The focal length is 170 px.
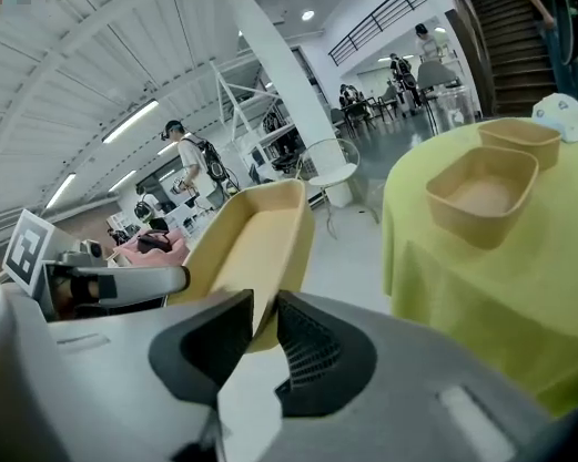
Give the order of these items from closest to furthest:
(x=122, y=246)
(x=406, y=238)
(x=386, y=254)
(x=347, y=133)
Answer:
1. (x=406, y=238)
2. (x=386, y=254)
3. (x=122, y=246)
4. (x=347, y=133)

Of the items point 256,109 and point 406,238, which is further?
point 256,109

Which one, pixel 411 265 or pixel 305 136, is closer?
pixel 411 265

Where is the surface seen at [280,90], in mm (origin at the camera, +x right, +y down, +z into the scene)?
(-48, -1328, 1264)

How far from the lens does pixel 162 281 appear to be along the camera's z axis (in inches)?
4.53

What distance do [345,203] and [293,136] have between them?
14.620ft

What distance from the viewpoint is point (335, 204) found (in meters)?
1.850

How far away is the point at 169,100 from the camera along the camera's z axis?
7.415ft

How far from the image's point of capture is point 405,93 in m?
2.441

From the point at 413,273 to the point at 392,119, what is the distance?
4631 mm

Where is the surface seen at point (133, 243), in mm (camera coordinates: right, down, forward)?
(-1923, 215, 1592)

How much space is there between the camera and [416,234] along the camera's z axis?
0.193m

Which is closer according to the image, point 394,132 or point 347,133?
point 394,132

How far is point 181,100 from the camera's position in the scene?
2525 millimetres

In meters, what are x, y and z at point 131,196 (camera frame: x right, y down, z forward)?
(-5.218, -1.010, 4.072)

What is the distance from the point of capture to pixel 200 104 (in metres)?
3.198

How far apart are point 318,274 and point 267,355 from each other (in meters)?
0.612

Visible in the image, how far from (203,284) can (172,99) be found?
413.3cm

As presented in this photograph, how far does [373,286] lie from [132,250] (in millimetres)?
2445

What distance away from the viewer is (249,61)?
1.176 metres

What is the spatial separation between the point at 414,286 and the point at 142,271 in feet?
1.069

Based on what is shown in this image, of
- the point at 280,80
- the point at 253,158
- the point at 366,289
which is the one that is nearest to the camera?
the point at 366,289

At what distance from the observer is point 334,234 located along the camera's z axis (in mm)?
1472
